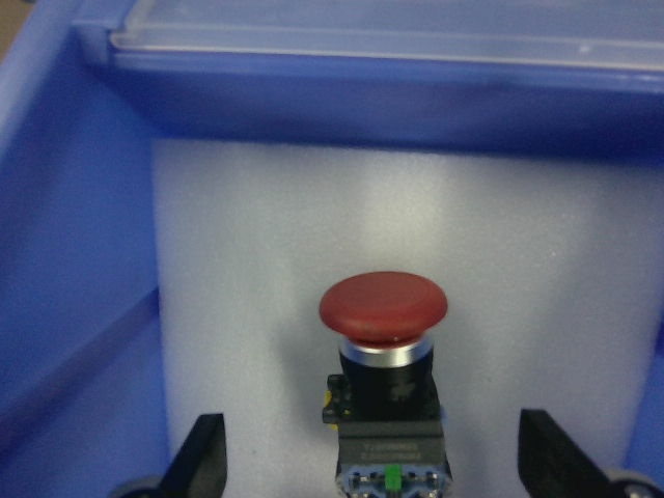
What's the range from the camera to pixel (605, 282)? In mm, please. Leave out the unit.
163
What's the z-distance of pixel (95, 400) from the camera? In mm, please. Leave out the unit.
140
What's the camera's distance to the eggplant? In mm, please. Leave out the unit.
not in the image
